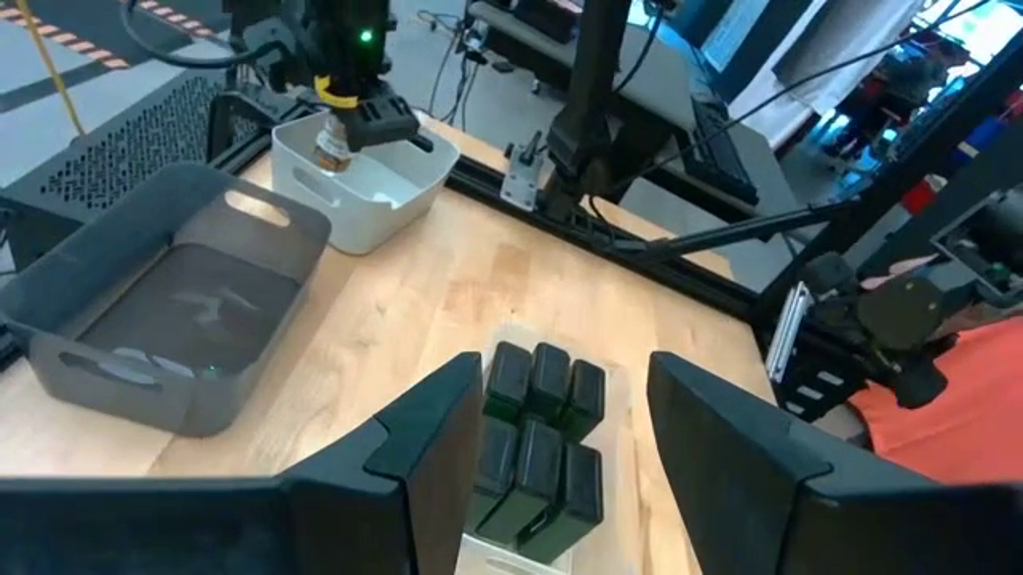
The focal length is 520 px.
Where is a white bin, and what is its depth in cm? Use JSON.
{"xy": [354, 198], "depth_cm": 49.6}
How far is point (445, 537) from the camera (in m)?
0.076
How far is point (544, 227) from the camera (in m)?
0.747
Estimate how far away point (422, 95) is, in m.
2.685
